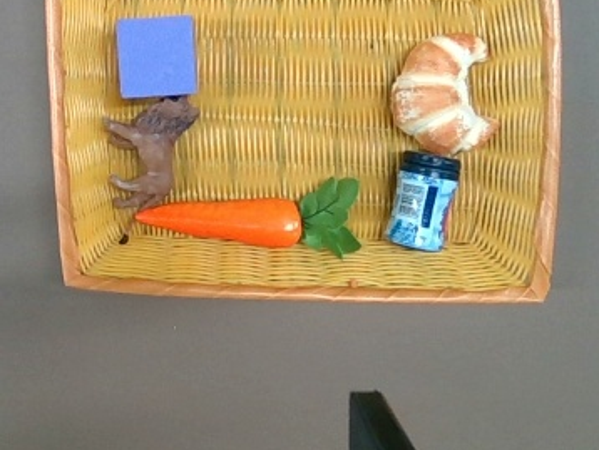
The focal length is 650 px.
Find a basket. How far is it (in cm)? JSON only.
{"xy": [310, 19], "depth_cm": 55.7}
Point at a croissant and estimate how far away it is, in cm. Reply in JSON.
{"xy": [429, 94], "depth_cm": 51.6}
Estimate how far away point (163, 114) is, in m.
0.54
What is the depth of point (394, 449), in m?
0.12
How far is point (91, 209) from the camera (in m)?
0.55
